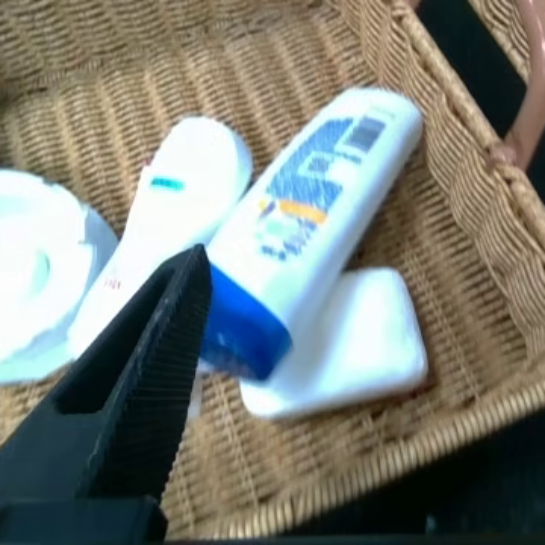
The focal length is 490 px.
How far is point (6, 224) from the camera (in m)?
0.247
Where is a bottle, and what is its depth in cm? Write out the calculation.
Pixel: (286, 239)
Opposite edges: (248, 192), (347, 258)
Apparent size = √((347 − 248)² + (258 − 192)²) = 119 px
Physical size ≈ 5.5 cm
Depth = focal length × physical size ÷ apparent size = 490 × 5.5 ÷ 119 = 22.6 cm
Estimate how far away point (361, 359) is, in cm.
22.5
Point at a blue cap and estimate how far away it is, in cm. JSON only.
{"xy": [246, 342], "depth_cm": 19.4}
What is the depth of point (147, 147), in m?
0.296
